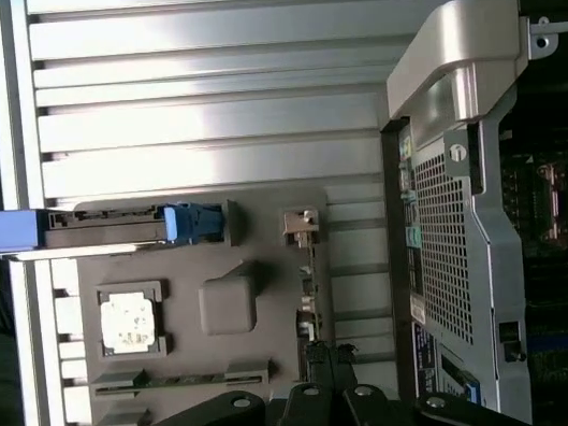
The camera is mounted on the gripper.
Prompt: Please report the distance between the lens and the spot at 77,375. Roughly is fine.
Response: 37cm

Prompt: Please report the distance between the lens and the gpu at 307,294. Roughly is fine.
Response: 30cm

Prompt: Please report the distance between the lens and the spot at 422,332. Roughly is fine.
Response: 35cm

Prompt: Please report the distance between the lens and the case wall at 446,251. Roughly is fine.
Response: 26cm

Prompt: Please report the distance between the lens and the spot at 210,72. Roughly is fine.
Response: 38cm

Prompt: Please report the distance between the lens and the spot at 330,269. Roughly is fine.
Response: 37cm

